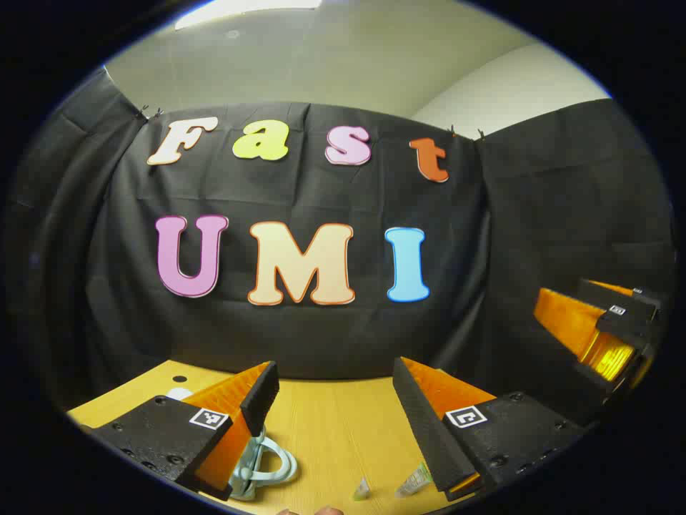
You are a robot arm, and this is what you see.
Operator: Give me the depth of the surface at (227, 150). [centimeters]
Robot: Looks like 69.7 centimeters.
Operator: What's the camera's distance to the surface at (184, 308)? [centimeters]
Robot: The camera is 62.1 centimeters from the surface at (184, 308).
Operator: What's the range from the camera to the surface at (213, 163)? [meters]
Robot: About 0.683 meters from the camera.
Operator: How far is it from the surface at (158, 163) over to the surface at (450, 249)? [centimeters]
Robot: Just about 124.3 centimeters.
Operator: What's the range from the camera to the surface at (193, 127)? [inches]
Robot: Its depth is about 26.7 inches.
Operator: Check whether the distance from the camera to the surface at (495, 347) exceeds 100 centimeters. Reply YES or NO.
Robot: NO
